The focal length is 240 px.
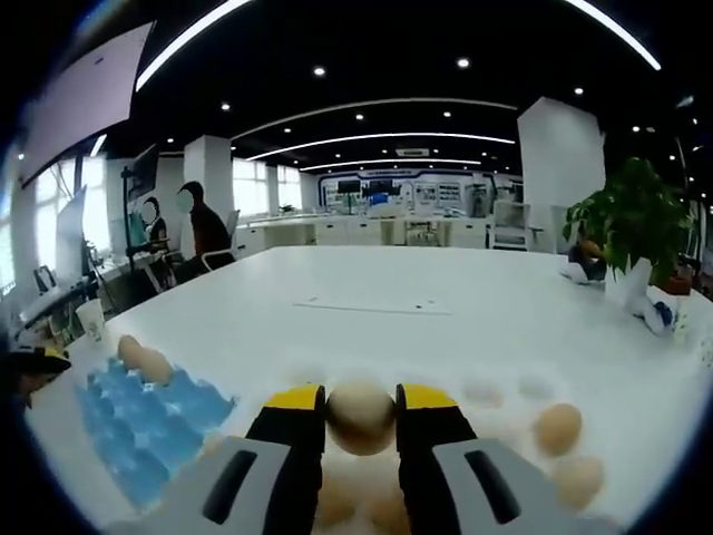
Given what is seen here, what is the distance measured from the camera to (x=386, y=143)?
16.799 ft

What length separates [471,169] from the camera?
16.765 ft

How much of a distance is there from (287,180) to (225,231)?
4.396 m

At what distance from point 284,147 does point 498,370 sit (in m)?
6.101

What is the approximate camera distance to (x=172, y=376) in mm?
169

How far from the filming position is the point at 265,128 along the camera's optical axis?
12.628 ft

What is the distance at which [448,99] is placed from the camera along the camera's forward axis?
282.1 cm

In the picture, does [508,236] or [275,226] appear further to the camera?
[275,226]

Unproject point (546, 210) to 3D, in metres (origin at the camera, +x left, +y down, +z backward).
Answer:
(-2.478, -0.884, -2.313)

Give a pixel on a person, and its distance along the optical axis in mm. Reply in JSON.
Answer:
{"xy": [201, 230], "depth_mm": 1595}

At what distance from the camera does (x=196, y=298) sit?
47.3cm

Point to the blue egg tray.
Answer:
(149, 418)

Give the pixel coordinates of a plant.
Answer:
(635, 230)

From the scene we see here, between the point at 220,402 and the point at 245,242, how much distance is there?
3328mm

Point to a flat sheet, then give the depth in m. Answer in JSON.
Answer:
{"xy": [373, 305], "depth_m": 0.417}

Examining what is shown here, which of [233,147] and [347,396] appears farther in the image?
[233,147]

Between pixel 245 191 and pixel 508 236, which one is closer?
pixel 508 236

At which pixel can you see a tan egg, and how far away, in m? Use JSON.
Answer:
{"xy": [361, 414], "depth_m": 0.088}

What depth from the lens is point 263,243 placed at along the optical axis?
9.816 feet

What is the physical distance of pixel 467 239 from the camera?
236.5cm

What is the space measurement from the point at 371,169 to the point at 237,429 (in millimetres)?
6053

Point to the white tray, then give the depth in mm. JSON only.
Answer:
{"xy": [489, 418], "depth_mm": 133}

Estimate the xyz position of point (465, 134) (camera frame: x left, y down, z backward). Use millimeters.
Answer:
(-2203, -2985, -3925)
